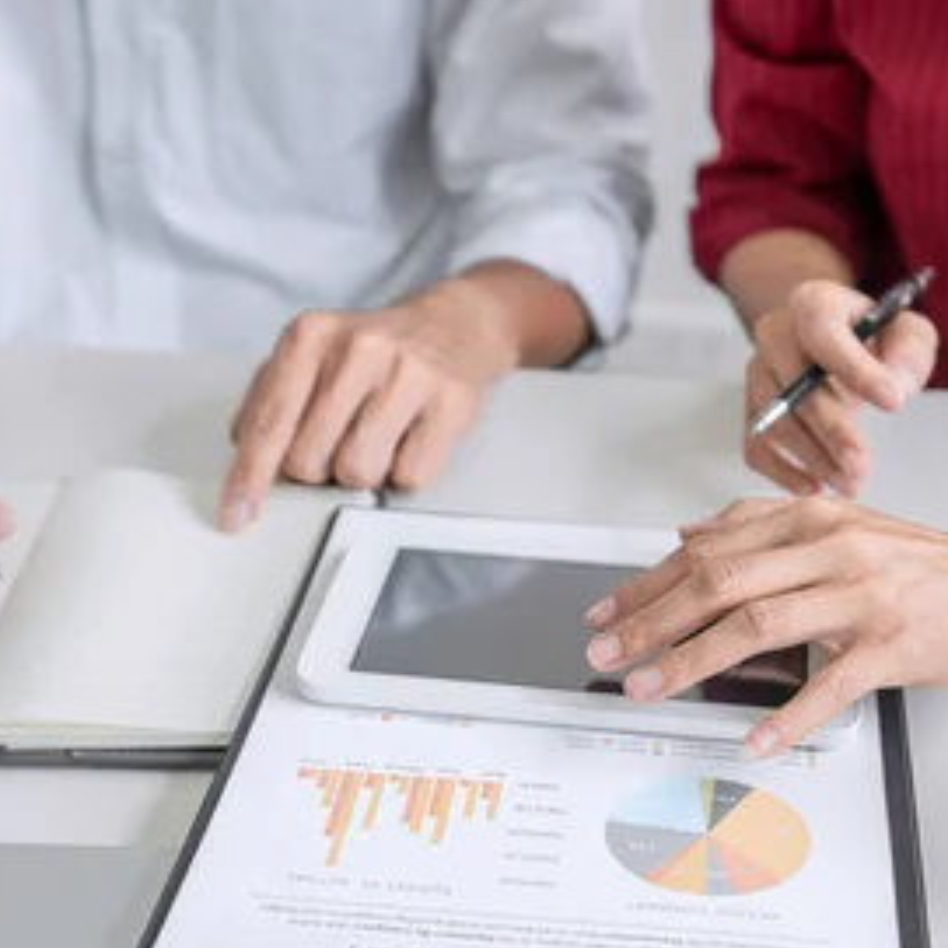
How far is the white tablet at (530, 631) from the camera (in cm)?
70.8
